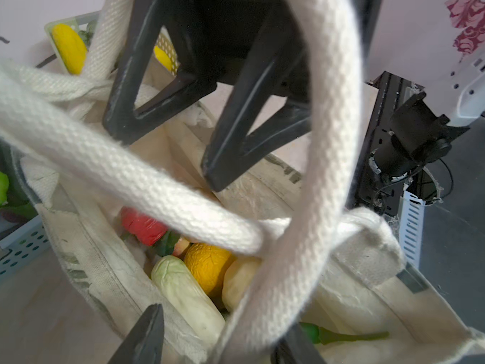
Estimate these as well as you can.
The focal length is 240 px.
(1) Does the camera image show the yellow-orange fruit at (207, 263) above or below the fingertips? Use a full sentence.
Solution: The yellow-orange fruit at (207, 263) appears above the fingertips in the camera image.
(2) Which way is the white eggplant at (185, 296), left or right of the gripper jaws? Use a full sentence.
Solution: To grasp the white eggplant at (185, 296), the jaws have to slide left.
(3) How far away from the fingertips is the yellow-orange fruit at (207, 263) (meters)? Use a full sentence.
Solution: Measured at the fingertips, my distance to the yellow-orange fruit at (207, 263) is 0.208 m.
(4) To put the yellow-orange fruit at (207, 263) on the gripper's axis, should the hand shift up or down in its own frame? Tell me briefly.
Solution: You'd move down.
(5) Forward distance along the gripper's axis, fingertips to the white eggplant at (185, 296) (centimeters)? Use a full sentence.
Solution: The fingertips would draw level with the white eggplant at (185, 296) after a forward move of 11.4 cm.
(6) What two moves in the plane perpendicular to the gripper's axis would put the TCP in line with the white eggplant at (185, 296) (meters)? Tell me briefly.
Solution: Move 0.027 m to the left and 0.128 m down.
